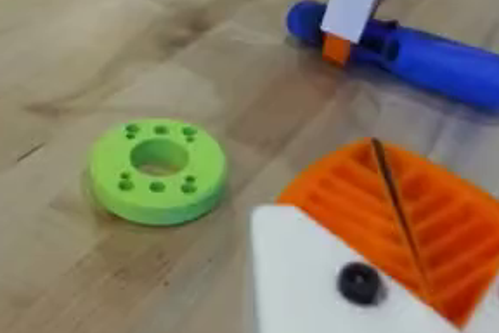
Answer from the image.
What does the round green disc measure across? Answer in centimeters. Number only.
8.5

